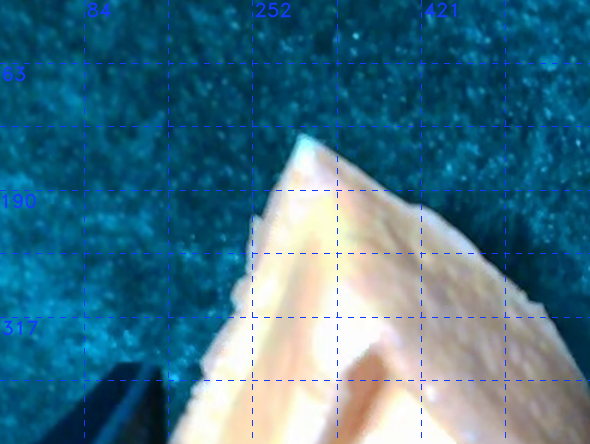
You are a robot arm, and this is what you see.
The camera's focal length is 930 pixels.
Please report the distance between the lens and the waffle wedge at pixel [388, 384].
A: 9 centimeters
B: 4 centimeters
A: 9 centimeters
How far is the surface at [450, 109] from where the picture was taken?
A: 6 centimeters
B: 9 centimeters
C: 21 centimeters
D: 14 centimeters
D: 14 centimeters
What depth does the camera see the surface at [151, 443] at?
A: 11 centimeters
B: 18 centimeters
A: 11 centimeters
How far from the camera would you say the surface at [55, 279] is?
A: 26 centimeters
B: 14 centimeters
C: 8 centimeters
B: 14 centimeters
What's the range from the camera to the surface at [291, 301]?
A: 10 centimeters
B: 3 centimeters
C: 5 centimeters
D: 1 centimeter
A: 10 centimeters
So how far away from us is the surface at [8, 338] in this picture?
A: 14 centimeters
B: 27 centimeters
A: 14 centimeters
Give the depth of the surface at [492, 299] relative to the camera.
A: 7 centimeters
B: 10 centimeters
B: 10 centimeters
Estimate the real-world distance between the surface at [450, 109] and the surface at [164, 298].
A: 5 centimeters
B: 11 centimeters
A: 5 centimeters
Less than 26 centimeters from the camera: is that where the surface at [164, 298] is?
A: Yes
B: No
A: Yes
